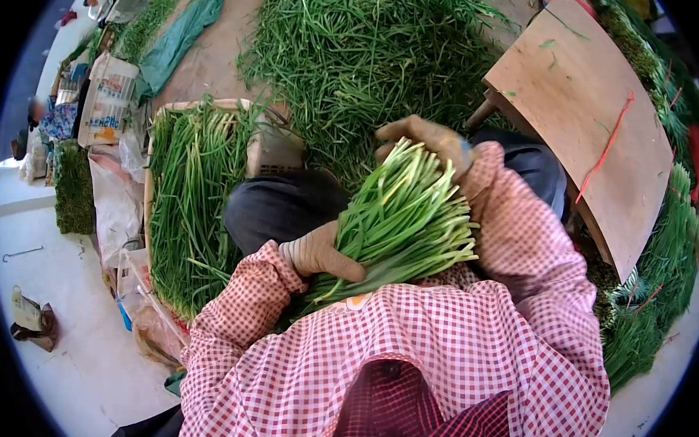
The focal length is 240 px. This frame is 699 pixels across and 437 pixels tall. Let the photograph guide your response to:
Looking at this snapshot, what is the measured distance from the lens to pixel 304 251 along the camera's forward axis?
0.310m

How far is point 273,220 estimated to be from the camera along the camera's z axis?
39.1cm

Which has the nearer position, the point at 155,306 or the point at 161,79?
the point at 155,306

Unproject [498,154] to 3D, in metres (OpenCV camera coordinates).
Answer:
(0.182, -0.077, 0.246)

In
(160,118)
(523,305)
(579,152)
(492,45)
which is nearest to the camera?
(523,305)

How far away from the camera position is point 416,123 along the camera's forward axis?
0.814 feet

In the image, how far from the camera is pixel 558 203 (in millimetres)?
262

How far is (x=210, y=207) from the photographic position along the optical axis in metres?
0.512

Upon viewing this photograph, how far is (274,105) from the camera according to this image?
31.70 inches

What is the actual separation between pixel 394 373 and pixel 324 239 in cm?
19.5

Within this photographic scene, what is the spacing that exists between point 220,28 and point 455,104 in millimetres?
1198

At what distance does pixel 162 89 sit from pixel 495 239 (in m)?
1.684

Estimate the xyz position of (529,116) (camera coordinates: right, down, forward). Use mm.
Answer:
(302, -168, 289)

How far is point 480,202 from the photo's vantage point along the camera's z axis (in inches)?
10.32

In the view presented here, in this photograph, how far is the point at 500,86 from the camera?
29.2cm

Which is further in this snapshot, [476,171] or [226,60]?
[226,60]

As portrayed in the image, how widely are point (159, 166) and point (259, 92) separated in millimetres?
487

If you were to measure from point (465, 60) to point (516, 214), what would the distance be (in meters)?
0.662

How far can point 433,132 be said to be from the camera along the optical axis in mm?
246

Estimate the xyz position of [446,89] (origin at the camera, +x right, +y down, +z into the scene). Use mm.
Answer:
(294, -392, 609)

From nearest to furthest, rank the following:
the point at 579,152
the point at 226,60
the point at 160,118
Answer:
the point at 579,152
the point at 160,118
the point at 226,60

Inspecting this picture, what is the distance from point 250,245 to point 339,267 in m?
0.185

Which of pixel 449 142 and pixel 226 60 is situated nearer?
pixel 449 142
